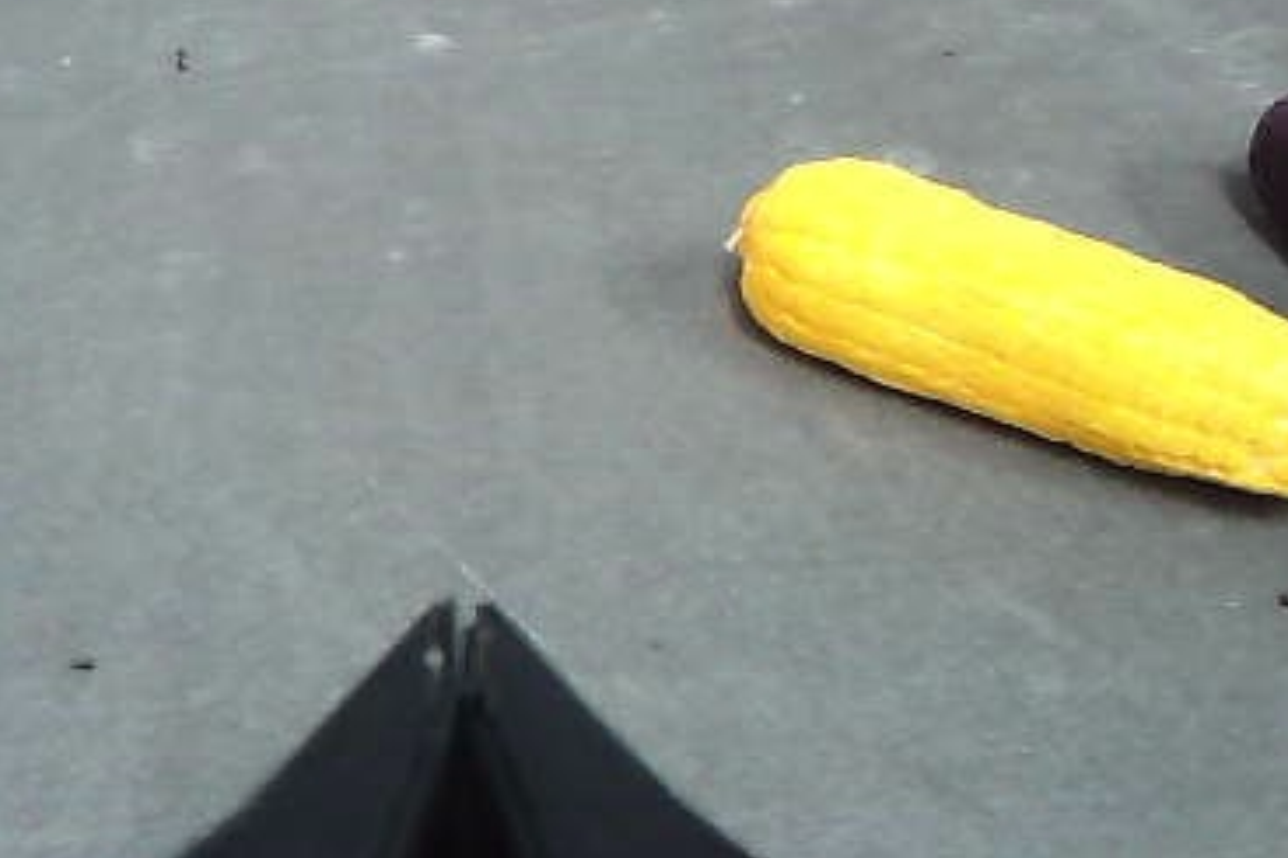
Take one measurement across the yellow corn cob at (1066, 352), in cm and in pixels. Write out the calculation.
Real size ≈ 4.2 cm
Endpoints: (1038, 431), (1106, 243)
Size in the image = √((1106 - 1038)² + (431 - 243)²) = 200 px
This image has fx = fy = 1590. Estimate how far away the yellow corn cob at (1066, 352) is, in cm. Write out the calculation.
Depth = focal length × real size / size in the image = 1590 × 4.2 / 200 = 33.4 cm
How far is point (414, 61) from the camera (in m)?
0.472
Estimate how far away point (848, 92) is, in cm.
46.0
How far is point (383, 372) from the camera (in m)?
0.343
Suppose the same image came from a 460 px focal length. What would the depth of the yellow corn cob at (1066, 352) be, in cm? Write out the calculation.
Depth = focal length × real size / size in the image = 460 × 4.2 / 200 = 9.7 cm
